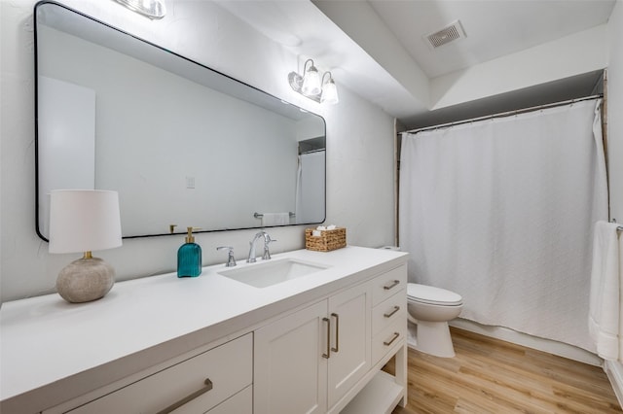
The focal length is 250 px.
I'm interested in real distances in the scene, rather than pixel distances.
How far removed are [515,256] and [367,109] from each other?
179 cm

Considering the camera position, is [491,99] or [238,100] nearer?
[238,100]

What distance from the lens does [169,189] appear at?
1064mm

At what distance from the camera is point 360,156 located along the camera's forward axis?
7.24 feet

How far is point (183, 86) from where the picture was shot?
1116 mm

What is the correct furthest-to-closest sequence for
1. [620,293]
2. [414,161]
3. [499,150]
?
[414,161], [499,150], [620,293]

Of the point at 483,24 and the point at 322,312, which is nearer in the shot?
the point at 322,312

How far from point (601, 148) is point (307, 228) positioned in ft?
6.99

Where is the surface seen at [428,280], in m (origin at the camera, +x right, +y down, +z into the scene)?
(1.18, 0.74, 2.53)

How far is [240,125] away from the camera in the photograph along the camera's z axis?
134 centimetres

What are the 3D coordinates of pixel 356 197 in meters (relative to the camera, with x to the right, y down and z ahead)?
(0.39, -0.08, 2.16)

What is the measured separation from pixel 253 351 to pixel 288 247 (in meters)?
0.88

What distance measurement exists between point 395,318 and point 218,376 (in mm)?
1078

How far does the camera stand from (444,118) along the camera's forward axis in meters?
2.79

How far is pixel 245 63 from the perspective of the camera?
4.34 ft

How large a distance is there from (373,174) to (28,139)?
217 centimetres

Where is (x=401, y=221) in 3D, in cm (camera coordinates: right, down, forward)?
(97, 15, 271)

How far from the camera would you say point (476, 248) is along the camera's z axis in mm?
2285

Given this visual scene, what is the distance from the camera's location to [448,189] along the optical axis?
8.05ft

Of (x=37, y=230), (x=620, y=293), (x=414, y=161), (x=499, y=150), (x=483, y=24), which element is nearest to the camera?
(x=37, y=230)

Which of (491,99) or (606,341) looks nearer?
(606,341)

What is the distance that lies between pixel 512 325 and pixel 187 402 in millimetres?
2578

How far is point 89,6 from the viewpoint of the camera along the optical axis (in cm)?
87
